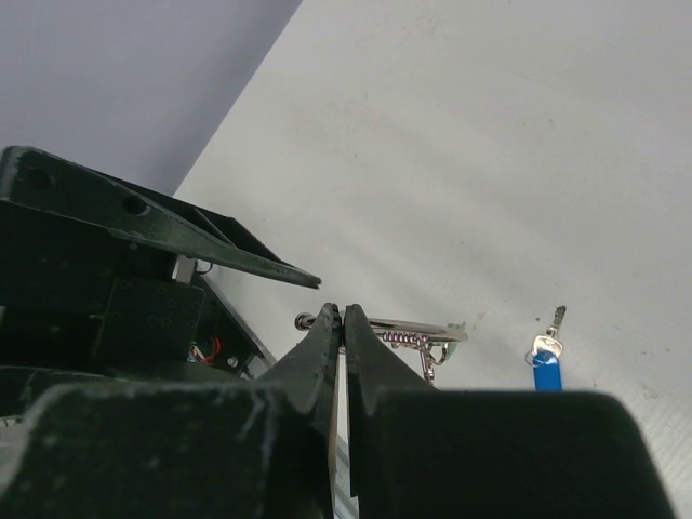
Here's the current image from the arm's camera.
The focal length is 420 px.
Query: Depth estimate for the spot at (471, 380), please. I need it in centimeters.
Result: 41.7 cm
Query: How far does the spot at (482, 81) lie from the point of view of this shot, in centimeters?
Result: 49.3 cm
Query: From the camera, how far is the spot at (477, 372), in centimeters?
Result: 41.6 cm
